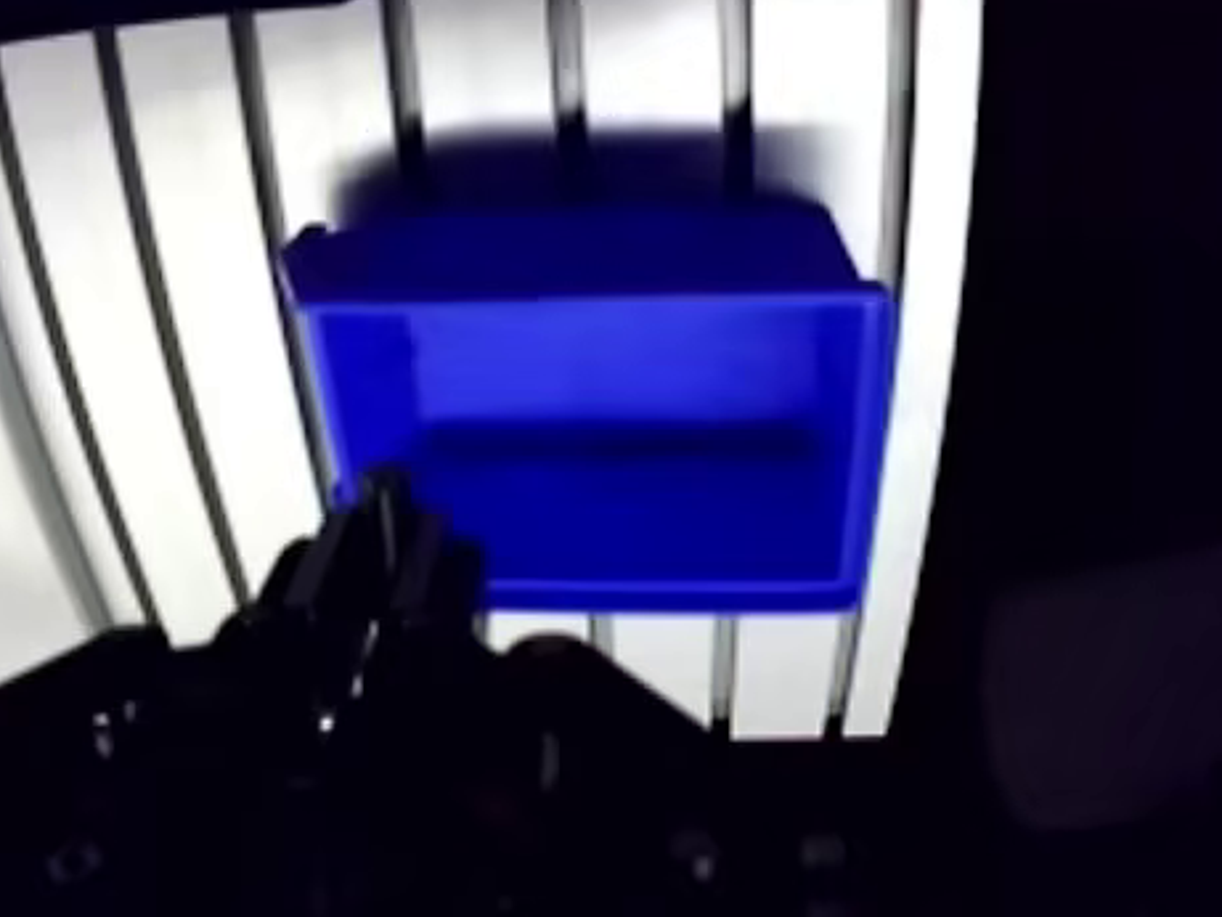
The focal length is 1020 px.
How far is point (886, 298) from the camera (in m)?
0.24
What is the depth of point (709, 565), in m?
0.30
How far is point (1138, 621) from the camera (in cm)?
93.4
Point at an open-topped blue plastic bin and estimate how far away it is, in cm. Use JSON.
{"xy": [608, 364], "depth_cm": 33.6}
